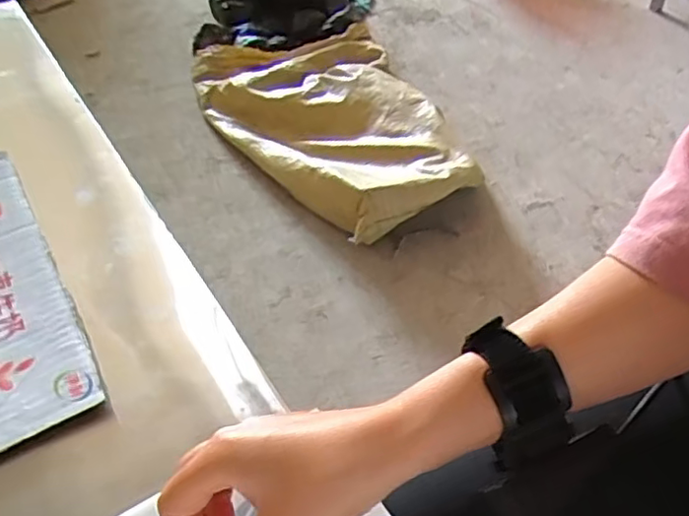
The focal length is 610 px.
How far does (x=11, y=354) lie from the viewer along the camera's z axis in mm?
458

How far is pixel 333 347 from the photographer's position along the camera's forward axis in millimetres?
1059

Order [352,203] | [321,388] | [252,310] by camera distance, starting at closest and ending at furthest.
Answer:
[321,388], [252,310], [352,203]

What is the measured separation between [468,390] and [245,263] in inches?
39.14

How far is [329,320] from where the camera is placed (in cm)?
112.6

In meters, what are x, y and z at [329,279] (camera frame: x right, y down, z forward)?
(-0.027, 0.043, 1.212)

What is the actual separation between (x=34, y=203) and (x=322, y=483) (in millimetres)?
439

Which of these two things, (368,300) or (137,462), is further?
(368,300)

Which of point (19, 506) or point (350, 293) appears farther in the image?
point (350, 293)

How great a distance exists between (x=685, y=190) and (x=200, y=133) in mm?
1450

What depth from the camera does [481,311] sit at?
112.2cm

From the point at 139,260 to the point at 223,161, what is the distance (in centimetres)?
103.7

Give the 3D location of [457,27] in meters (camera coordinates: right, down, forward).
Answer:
(0.394, -0.791, 2.132)

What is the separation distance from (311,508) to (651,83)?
6.222ft

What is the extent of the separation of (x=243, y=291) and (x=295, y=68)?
2.303 ft

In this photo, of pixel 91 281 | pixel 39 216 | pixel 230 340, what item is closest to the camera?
pixel 230 340

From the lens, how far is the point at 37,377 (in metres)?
0.437

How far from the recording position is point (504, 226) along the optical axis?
133.3cm

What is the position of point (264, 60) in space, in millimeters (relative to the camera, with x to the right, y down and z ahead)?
(-208, -526, 1712)

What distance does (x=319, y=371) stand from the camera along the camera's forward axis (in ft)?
3.327

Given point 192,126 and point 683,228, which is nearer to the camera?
point 683,228

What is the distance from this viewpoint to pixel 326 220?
1.351 metres

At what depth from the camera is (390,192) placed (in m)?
1.211
